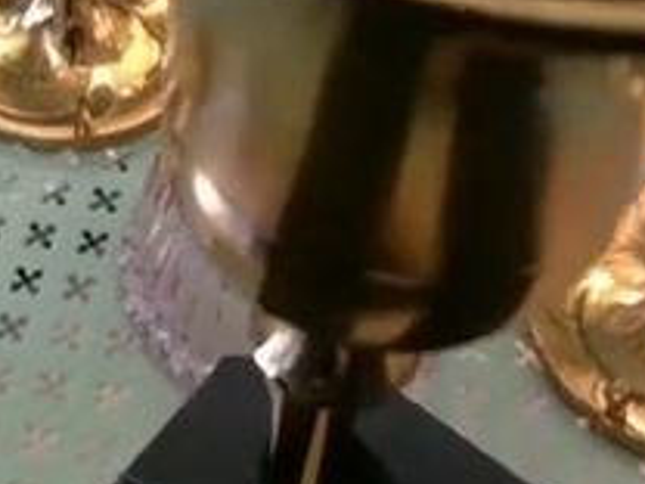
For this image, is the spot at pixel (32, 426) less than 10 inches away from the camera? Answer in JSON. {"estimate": true}
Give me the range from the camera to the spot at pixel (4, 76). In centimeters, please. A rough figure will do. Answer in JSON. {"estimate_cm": 22}
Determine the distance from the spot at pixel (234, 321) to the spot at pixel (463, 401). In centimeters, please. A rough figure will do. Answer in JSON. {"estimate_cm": 5}
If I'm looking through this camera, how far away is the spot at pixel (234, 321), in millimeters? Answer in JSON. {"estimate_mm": 196}
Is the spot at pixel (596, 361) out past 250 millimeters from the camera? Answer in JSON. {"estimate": false}
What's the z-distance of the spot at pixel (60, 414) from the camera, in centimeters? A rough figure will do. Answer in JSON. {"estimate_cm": 18}
